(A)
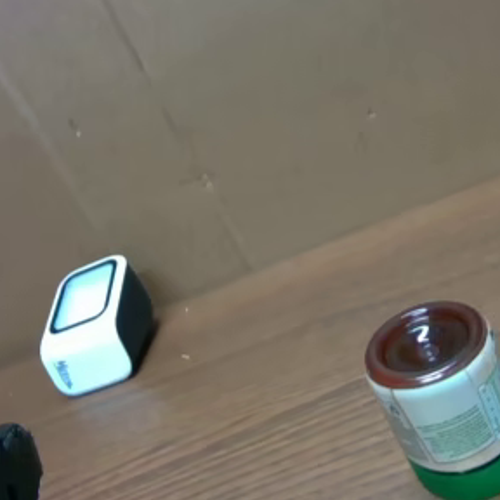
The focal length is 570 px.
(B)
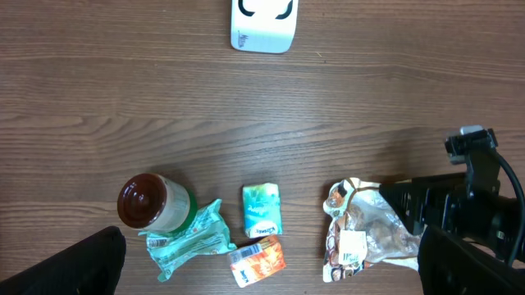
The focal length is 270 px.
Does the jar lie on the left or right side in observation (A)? right
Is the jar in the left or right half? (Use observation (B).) left
